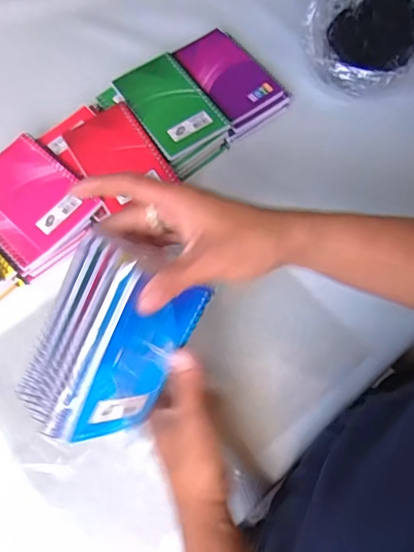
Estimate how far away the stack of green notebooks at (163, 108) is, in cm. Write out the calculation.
Edges: (128, 71), (208, 162)
True span ≈ 14.3 cm
Span in pixels = sqrt((208 - 128)^2 + (162 - 71)^2) = 121 px
Focal length ≈ 490 px
Depth = focal length * true span / span in pixels = 490 * 14.3 / 121 = 57.9 cm
